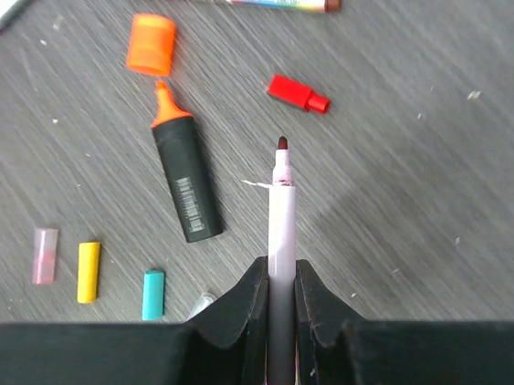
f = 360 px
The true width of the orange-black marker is 2.5 cm.
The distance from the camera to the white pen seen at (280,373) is 10.9 cm.
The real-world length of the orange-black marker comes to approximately 9.9 cm.
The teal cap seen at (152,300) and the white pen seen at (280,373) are 14.4 cm apart.
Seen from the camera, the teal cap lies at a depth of 22.7 cm.
